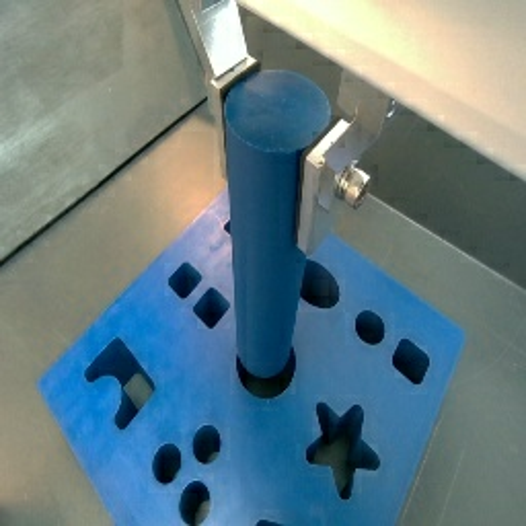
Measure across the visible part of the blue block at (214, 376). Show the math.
Physical size: about 24.7 cm
Edges: (89, 329), (422, 454)
Apparent size = sqrt((422 - 89)^2 + (454 - 329)^2) = 356 px
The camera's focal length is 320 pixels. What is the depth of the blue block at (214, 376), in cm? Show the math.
Depth = focal length * physical size / apparent size = 320 * 24.7 / 356 = 22.2 cm
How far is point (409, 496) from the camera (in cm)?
23.3
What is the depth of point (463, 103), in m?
0.068
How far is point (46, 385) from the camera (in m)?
0.230
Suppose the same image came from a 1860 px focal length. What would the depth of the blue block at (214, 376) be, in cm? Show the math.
Depth = focal length * physical size / apparent size = 1860 * 24.7 / 356 = 129.1 cm
